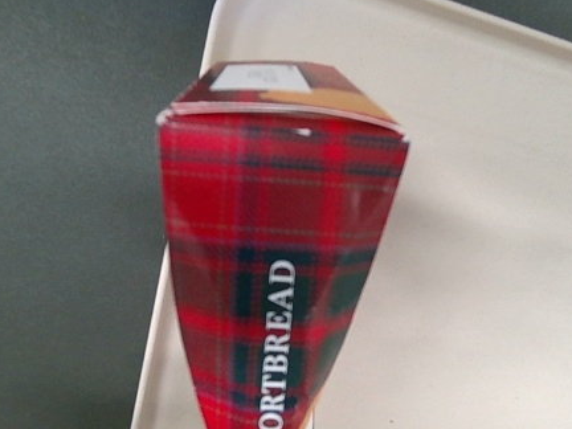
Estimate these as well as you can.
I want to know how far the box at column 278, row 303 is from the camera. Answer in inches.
approx. 3.3 in

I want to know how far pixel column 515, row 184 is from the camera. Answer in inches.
approx. 10.0 in

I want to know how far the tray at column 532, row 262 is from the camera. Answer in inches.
approx. 10.4 in

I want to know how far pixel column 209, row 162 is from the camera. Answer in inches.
approx. 3.1 in

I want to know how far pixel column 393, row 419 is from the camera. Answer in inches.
approx. 10.5 in

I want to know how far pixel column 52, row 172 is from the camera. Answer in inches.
approx. 8.8 in

